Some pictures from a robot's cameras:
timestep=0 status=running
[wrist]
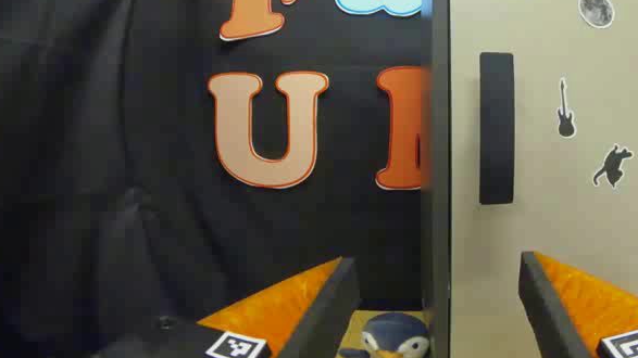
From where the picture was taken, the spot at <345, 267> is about 156 mm away.
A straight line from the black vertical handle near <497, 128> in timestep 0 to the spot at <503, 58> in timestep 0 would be 67 mm long.
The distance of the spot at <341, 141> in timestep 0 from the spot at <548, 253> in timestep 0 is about 528 mm.
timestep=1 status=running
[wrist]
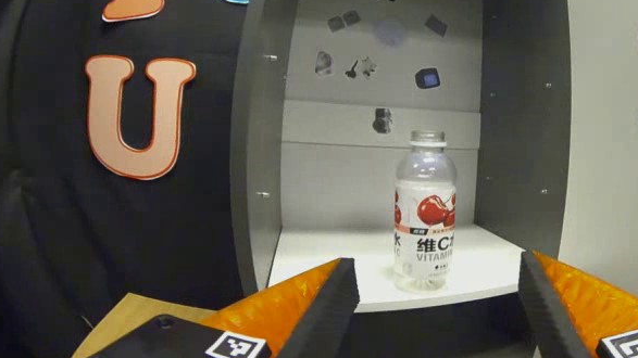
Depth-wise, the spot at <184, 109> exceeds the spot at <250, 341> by 598 mm.
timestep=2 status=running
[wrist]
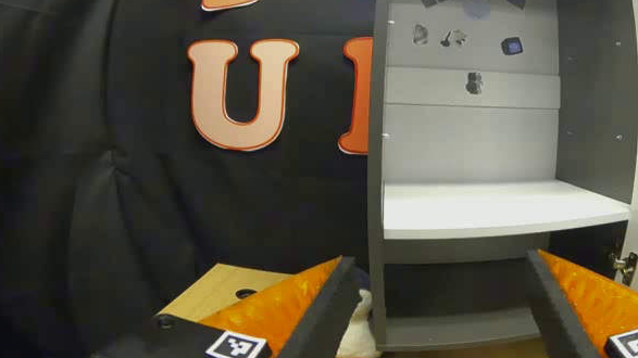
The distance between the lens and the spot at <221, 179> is 898 mm.
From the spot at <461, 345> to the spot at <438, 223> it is 214 mm.
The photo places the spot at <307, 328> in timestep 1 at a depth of 109 mm.
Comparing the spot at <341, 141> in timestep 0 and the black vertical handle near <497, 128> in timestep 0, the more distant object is the spot at <341, 141> in timestep 0.
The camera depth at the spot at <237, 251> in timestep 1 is 303 mm.
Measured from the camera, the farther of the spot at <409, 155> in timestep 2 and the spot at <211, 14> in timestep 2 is the spot at <211, 14> in timestep 2.
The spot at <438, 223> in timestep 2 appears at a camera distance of 374 mm.
